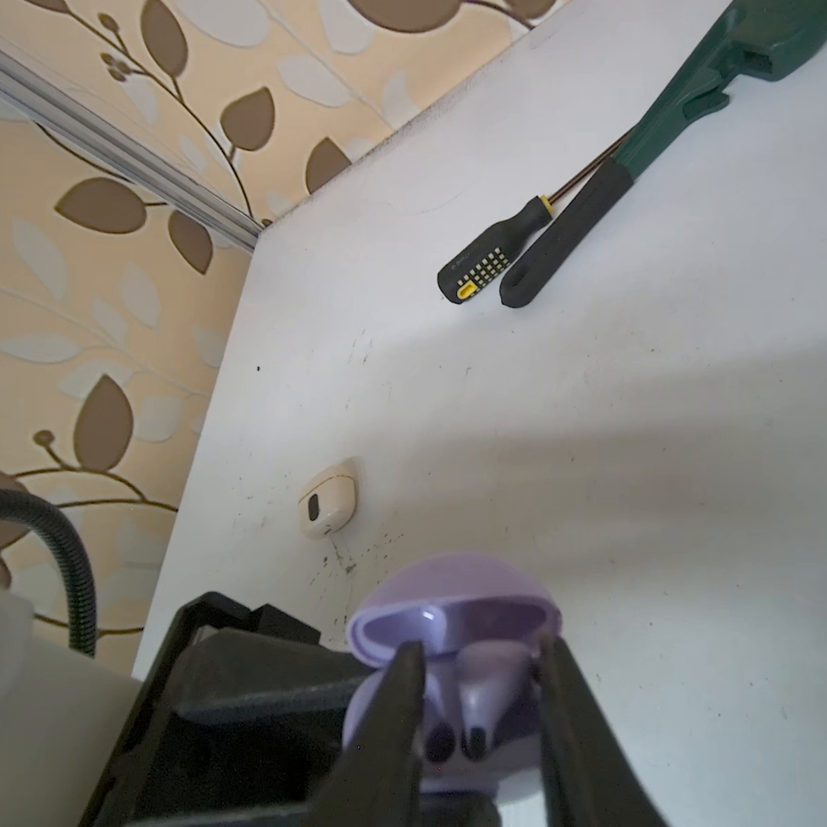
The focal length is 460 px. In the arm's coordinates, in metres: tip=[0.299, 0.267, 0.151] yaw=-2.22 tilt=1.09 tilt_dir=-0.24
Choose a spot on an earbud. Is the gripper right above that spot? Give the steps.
Earbud: pixel (487, 690)
Going straight down, the gripper lands at: (484, 665)
Gap right in the image ≈ -0.001 m
Gap up in the image ≈ -0.004 m
Image right, in the arm's axes = (cos(yaw), sin(yaw)) = (cos(-2.22), sin(-2.22)) = (-0.605, -0.797)
Image up, in the arm's axes = (-sin(yaw), cos(yaw)) = (0.797, -0.605)
Move = gap right * image right + gap up * image up = -0.001 * (-0.605, -0.797) + (-0.004) * (0.797, -0.605) = (-0.003, 0.003) m
Target = tip + move = (0.299, 0.267) + (-0.003, 0.003) = (0.296, 0.270) m
Length of the move = sqrt((-0.003)^2 + 0.003^2) = 0.004 m
Lined up (within 0.02 m)? 0.004 < 0.02, so yes
